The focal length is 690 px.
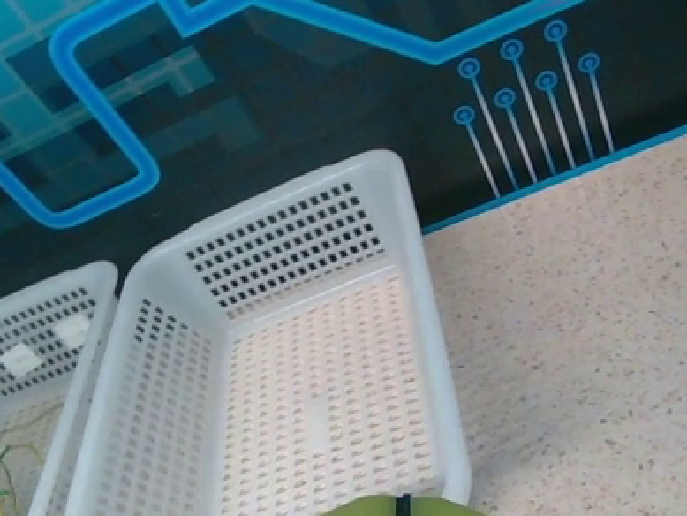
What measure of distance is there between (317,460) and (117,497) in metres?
0.139

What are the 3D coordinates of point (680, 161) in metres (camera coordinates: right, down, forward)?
(0.279, -0.080, 0.553)

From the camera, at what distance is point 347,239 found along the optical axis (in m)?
0.613

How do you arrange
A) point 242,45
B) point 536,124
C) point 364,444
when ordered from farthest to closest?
1. point 536,124
2. point 242,45
3. point 364,444

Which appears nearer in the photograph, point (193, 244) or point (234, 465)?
point (234, 465)

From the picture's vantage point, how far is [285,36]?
54.1 cm

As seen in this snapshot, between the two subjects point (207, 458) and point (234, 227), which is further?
point (234, 227)

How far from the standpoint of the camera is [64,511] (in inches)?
19.14

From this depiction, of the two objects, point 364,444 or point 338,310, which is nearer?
point 364,444

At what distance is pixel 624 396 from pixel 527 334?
91mm

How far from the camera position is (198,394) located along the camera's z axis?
0.593 m

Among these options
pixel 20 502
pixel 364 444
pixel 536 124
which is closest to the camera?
pixel 364 444

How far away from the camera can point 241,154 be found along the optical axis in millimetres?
608

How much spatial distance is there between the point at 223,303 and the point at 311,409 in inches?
6.14

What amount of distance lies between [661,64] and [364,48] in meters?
0.247

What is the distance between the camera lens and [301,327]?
622 millimetres

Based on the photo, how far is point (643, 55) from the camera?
554 mm

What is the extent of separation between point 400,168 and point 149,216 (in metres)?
0.249

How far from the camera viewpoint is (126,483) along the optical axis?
1.595ft

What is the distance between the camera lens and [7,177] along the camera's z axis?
0.619m

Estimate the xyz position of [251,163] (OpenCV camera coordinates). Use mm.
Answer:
(-79, -82, 615)

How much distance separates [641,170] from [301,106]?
291 millimetres

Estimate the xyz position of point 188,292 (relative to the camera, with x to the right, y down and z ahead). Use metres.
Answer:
(-0.139, 0.031, 0.637)
